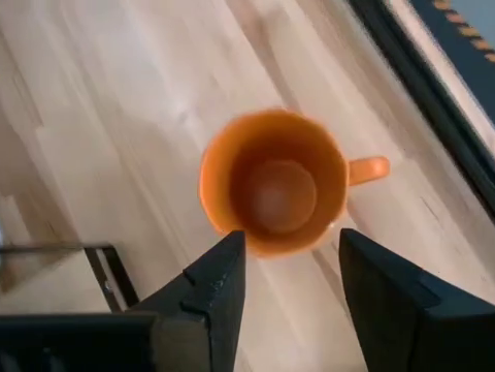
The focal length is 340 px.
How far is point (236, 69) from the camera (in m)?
0.308
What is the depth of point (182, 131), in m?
0.306
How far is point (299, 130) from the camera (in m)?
0.212
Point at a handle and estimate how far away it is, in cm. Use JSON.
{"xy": [370, 168], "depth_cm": 20.2}
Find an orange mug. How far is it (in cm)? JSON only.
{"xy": [278, 176], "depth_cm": 28.5}
